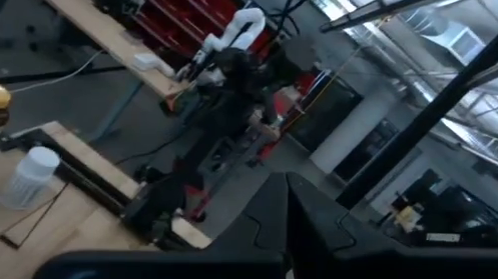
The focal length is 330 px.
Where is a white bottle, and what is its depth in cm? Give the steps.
Pixel: (36, 168)
Edge pixels: (13, 208), (47, 148)
Apparent size = sqrt((47 - 13)**2 + (208 - 148)**2) = 69 px
Actual size ~ 10.3 cm
Depth = focal length * actual size / apparent size = 330 * 10.3 / 69 = 49.3 cm
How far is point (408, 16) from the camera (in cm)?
406.1
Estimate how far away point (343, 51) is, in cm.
514.9
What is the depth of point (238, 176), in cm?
431.1
